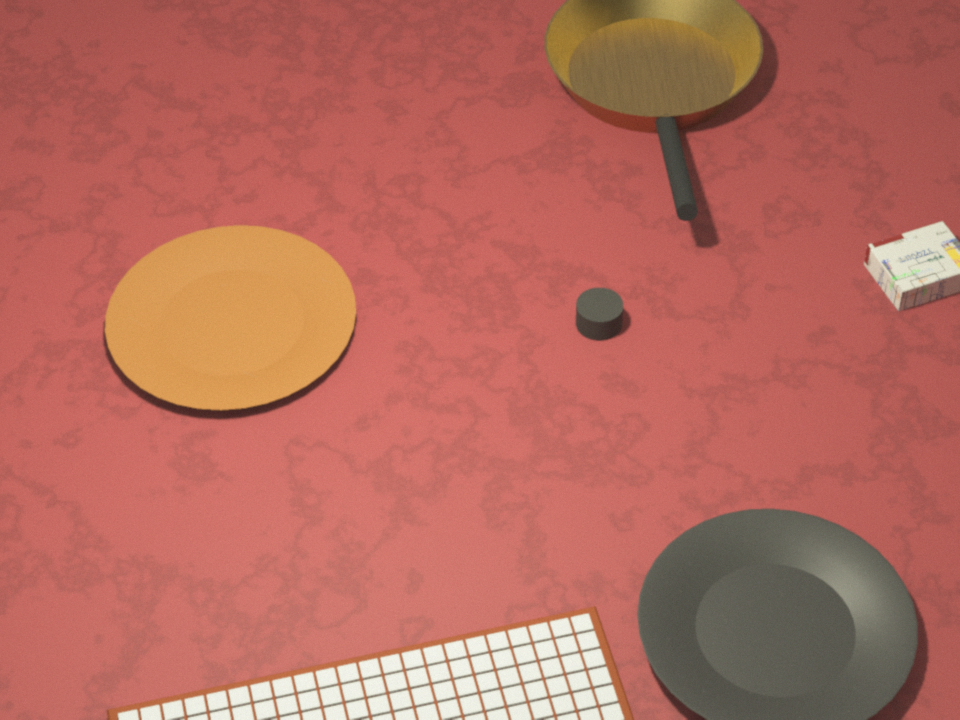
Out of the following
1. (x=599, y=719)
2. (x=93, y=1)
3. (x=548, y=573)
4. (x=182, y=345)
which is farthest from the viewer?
(x=93, y=1)

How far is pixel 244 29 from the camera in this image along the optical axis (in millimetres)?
2429

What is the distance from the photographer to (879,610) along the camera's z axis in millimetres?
1874

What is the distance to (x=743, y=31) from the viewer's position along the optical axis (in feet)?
7.765

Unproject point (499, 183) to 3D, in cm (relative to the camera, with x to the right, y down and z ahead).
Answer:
(2.1, -18.7, 225.6)

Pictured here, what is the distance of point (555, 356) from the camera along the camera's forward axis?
2.092m

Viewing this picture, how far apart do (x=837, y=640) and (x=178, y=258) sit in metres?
0.777

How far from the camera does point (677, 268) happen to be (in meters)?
2.169

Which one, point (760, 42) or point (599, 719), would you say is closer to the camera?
point (599, 719)

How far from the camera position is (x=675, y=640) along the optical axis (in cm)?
185.7

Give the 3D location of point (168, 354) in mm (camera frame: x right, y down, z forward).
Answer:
(-307, -5, 2095)

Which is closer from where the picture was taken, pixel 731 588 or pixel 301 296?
pixel 731 588

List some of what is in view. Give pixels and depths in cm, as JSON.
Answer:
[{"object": "plate", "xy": [777, 619], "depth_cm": 187.8}, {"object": "cap", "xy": [599, 314], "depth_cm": 209.0}]

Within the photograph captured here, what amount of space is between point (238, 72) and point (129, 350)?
0.434m

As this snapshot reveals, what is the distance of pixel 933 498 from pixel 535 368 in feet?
1.316

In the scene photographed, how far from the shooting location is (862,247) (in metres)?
2.186

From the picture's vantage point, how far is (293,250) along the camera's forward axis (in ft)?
7.139

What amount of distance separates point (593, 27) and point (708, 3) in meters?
0.132
